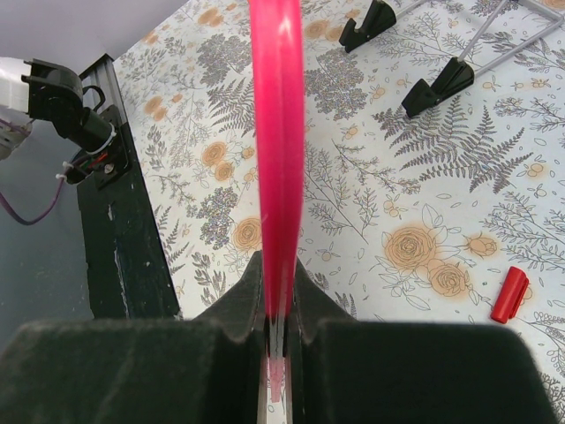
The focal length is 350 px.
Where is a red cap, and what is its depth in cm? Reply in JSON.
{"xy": [508, 295], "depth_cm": 24.9}
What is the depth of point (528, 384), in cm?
3.1
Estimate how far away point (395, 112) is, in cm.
37.7
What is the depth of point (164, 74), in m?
0.63
